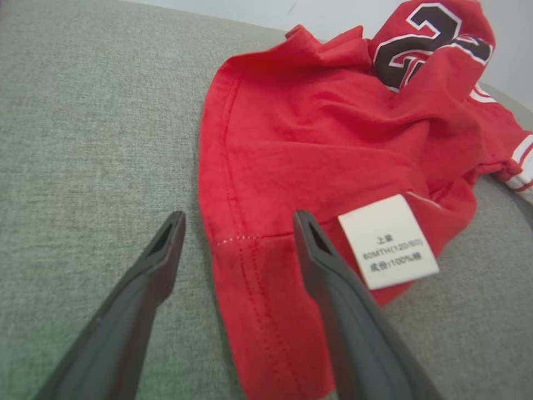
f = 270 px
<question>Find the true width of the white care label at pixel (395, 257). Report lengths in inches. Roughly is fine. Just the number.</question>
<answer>1</answer>
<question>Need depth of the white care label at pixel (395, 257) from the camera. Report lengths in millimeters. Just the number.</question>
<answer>92</answer>
